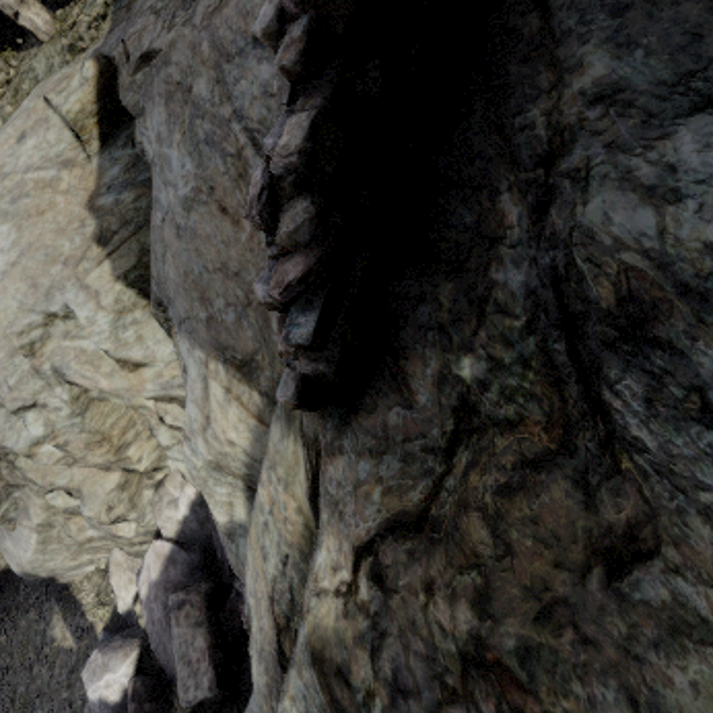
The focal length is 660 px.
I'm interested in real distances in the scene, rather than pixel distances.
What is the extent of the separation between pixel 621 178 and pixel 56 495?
407 inches

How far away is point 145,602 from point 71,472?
2143 mm

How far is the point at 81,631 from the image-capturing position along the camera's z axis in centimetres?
1167

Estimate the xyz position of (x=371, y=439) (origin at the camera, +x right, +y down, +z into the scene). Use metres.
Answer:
(0.03, 0.25, 2.21)

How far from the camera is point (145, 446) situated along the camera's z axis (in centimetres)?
901

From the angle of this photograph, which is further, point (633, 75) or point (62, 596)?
point (62, 596)

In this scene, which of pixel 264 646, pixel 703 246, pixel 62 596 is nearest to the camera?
pixel 703 246

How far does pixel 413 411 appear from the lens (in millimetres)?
2142

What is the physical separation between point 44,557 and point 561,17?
1171cm

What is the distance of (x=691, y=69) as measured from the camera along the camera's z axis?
6.45 ft

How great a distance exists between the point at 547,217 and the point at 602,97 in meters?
0.44

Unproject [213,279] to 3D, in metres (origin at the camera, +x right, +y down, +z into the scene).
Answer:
(-1.08, -0.58, 4.76)

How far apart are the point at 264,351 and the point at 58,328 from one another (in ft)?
14.9

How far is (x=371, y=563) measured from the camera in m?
2.00

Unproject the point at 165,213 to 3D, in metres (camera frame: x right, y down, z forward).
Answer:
(-1.64, -1.23, 5.36)

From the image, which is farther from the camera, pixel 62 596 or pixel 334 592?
pixel 62 596

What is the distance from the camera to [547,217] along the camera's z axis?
209 cm

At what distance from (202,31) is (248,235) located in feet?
5.98

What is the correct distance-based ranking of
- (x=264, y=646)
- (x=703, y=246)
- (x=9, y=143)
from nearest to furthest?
(x=703, y=246) < (x=264, y=646) < (x=9, y=143)

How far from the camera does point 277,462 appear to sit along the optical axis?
272 cm

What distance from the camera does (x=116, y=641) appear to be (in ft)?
31.0

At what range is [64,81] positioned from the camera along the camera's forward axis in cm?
731

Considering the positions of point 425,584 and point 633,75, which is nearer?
point 425,584
